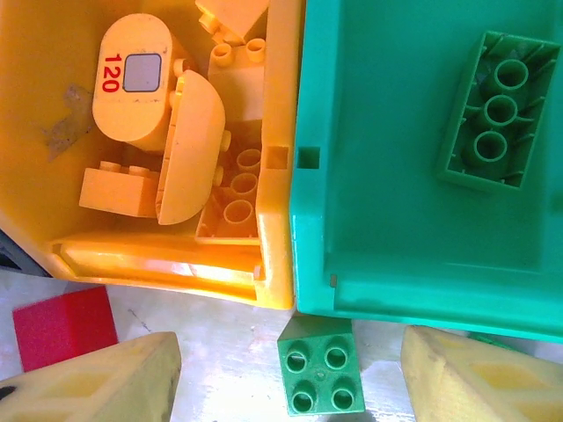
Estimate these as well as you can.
In this picture, the adjoining orange bin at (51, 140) is left of the gripper or right?
left
depth of the adjoining orange bin
(in inches) Digits only.
5.8
For alignment with the small green brick at (315, 345), what lateral step should the arm take, in inches? Digits only. Positive means right.
0.4
Report the depth value at the small green brick at (315, 345). (in inches) Digits only.
5.5
